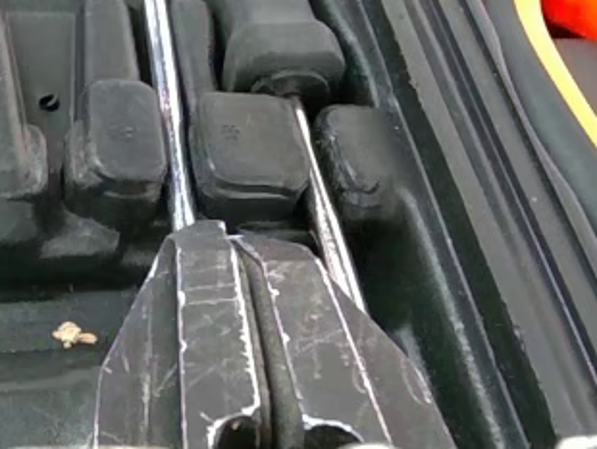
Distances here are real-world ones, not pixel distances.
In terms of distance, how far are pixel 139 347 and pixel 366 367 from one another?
21 mm

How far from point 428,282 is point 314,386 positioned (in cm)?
5.8

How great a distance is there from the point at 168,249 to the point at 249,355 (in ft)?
0.072

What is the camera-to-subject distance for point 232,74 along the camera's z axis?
0.440ft

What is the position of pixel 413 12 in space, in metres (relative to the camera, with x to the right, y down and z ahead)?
(0.021, -0.039, 0.147)

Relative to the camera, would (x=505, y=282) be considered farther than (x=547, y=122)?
No

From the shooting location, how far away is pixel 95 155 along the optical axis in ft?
0.374

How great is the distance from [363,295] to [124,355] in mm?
57

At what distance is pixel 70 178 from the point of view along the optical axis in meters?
0.113

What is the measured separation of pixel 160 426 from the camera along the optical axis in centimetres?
6.2

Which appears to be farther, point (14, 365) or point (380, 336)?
point (14, 365)

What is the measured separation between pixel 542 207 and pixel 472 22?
40 mm

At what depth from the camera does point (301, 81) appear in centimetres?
13.6

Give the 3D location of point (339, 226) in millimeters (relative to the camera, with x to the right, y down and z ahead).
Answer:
(6, 0, 125)

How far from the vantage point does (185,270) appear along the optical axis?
0.080 meters

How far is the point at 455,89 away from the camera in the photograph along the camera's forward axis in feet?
0.460

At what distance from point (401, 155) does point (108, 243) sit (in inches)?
2.02

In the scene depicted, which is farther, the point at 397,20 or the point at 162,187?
the point at 397,20

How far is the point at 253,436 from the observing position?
6.4 cm

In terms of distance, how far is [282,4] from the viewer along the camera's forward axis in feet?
0.463

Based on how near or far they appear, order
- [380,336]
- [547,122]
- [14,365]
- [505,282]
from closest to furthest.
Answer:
[380,336]
[14,365]
[505,282]
[547,122]

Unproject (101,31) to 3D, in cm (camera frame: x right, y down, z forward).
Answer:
(-3.5, -3.4, 13.2)

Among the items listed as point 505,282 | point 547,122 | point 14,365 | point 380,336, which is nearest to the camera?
point 380,336
